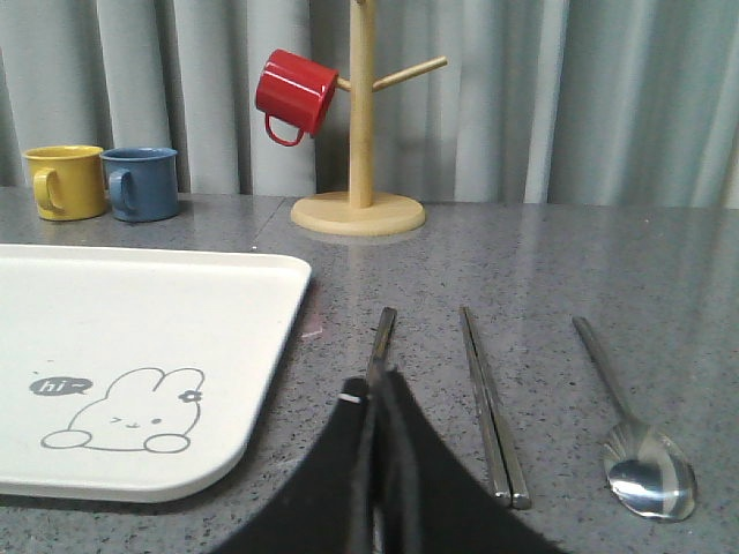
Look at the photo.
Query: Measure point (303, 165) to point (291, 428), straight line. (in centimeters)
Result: Approximately 46.3cm
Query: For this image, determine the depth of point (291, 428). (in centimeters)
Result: Approximately 27.6cm
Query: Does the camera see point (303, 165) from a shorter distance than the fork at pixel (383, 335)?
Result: Nope
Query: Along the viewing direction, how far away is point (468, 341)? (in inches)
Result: Approximately 14.3in
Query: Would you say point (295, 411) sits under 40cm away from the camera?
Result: Yep
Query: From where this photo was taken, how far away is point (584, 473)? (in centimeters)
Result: Approximately 25.1cm
